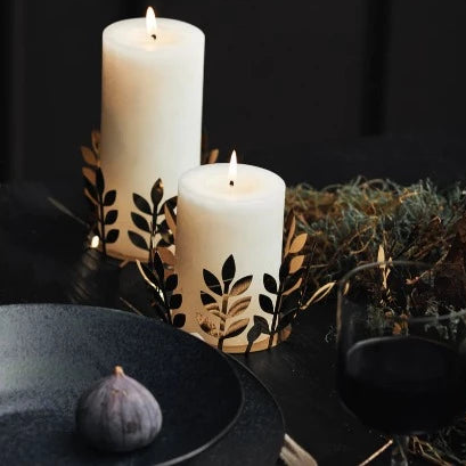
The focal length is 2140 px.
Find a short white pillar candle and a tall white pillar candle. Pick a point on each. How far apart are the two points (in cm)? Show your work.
Short white pillar candle: at (223, 236), depth ~ 130.2 cm
Tall white pillar candle: at (148, 112), depth ~ 141.6 cm
Offset in the image plane ~ 9.6 cm
Depth offset = 141.6 - 130.2 = 11.4 cm
Straight-line distance = sqrt(offset in the image plane**2 + depth offset**2) = sqrt(9.6**2 + 11.4**2) = 14.9 cm
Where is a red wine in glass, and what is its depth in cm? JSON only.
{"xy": [405, 383], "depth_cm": 112.4}
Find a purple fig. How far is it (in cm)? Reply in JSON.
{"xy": [117, 414], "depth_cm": 115.5}
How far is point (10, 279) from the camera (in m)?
1.402
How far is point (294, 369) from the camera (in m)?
1.303
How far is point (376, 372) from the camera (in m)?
1.132
